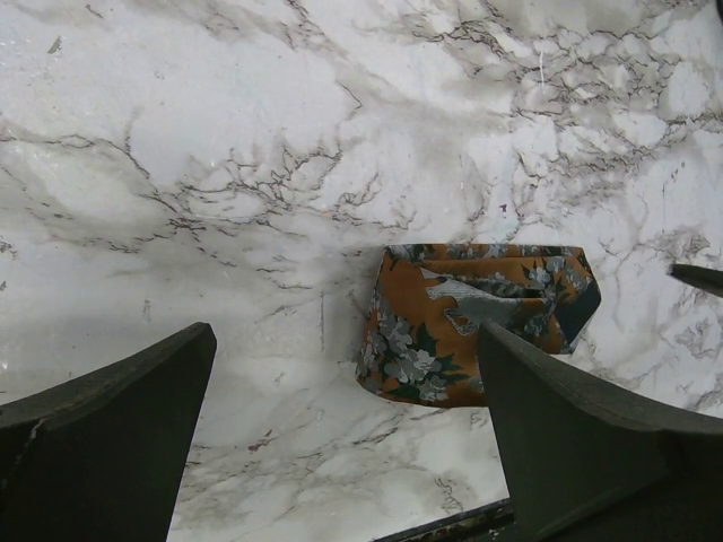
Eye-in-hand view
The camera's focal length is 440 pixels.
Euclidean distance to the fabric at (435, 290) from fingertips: 2.4 in
